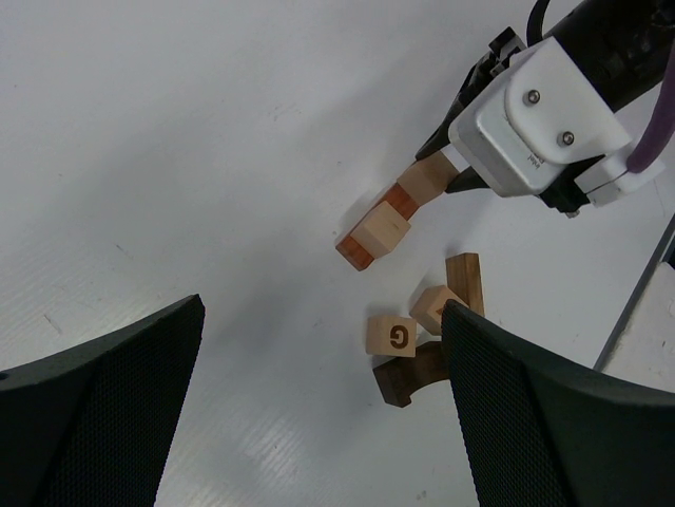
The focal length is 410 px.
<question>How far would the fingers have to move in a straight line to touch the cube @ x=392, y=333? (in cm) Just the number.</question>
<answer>18.0</answer>
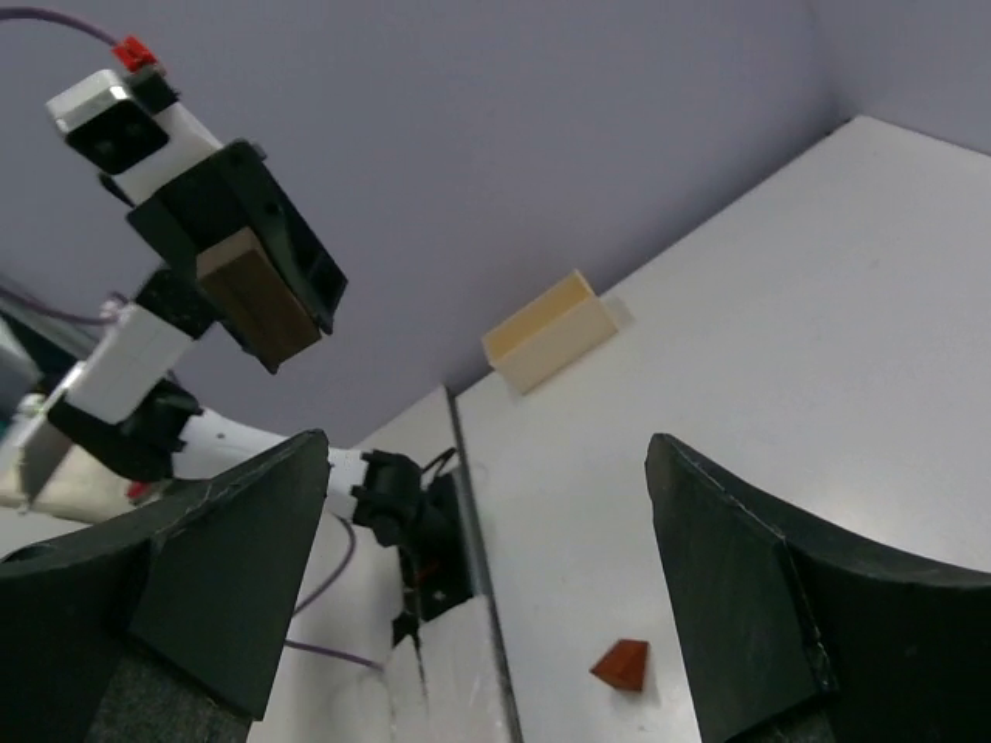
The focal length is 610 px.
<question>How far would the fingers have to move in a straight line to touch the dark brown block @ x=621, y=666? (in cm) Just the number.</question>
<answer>43.2</answer>
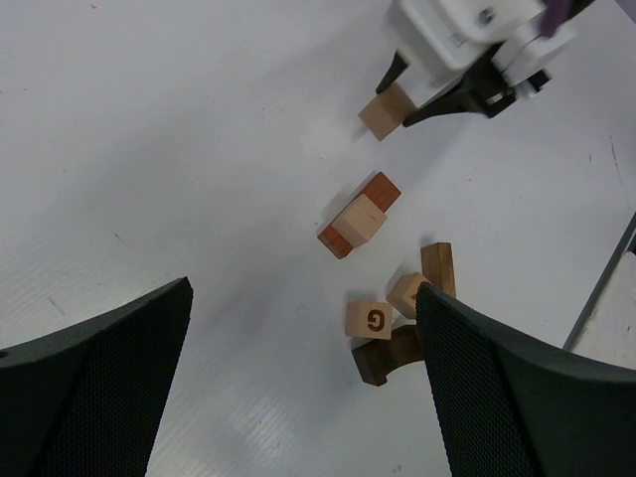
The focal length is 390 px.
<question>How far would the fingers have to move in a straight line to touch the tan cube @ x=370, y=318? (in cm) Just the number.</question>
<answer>18.5</answer>
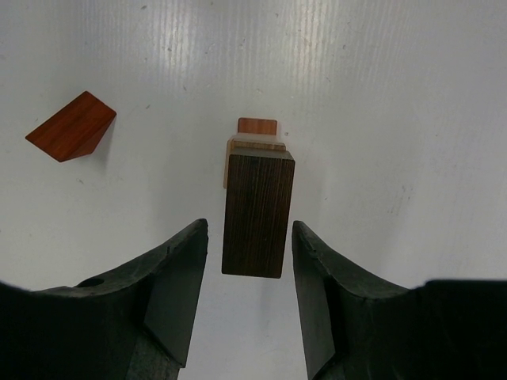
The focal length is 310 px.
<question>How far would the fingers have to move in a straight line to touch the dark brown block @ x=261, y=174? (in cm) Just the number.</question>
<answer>2.7</answer>
